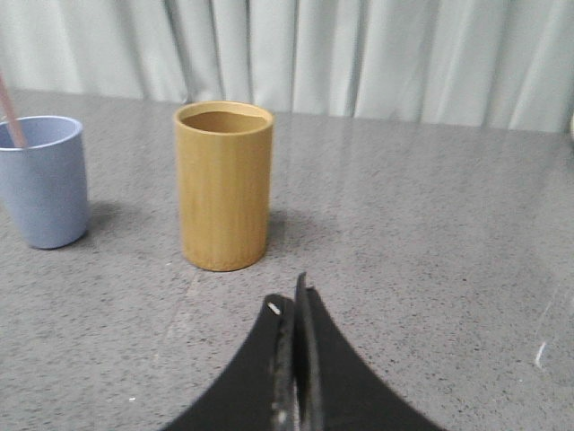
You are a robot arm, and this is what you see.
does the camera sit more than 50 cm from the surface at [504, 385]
No
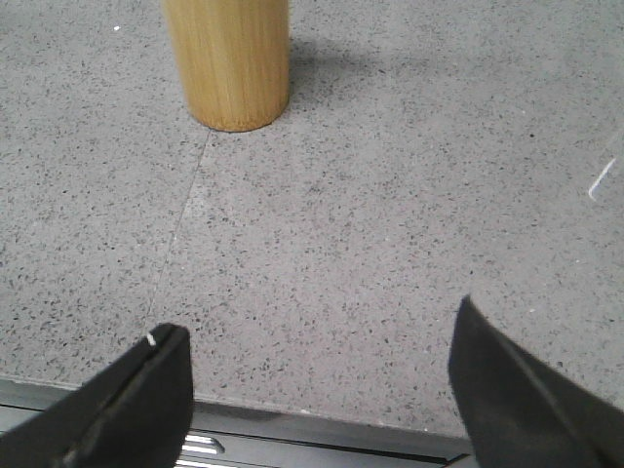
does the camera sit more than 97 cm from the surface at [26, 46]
No
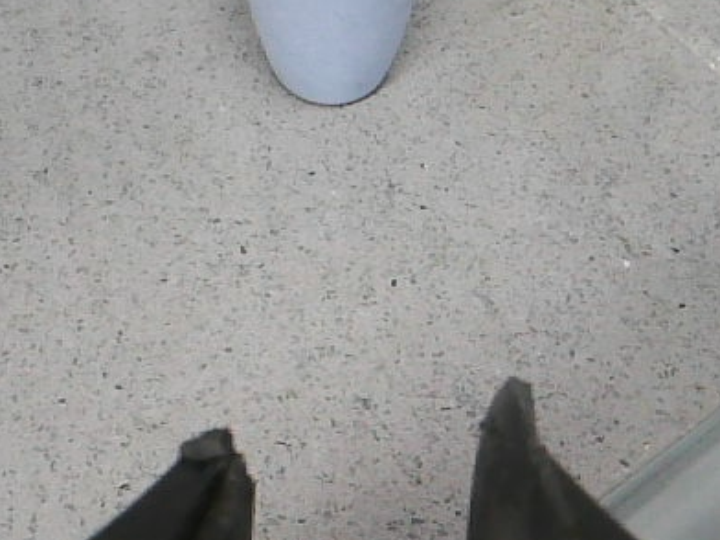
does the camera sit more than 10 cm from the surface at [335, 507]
Yes
